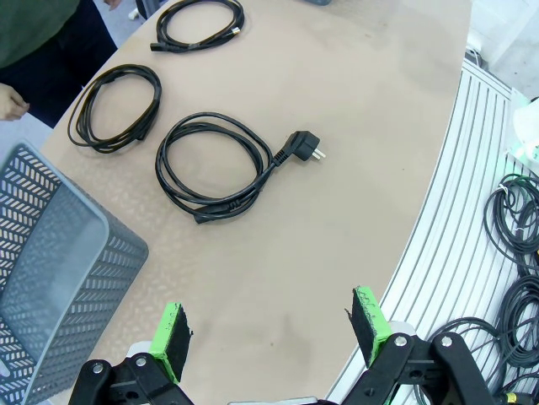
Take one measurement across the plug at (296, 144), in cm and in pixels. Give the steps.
Physical size: about 3.6 cm
Opposite edges: (295, 132), (299, 158)
Size in pixels = sqrt((299 - 295)^2 + (158 - 132)^2) = 26 px
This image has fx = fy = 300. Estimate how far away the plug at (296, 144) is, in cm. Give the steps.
Distance = focal length * physical size / size in pixels = 300 * 3.6 / 26 = 41.5 cm
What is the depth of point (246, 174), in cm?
41.2
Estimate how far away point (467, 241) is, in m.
0.528
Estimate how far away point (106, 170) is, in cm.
41.8
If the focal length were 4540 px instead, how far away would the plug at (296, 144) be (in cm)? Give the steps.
Distance = focal length * physical size / size in pixels = 4540 * 3.6 / 26 = 628.6 cm
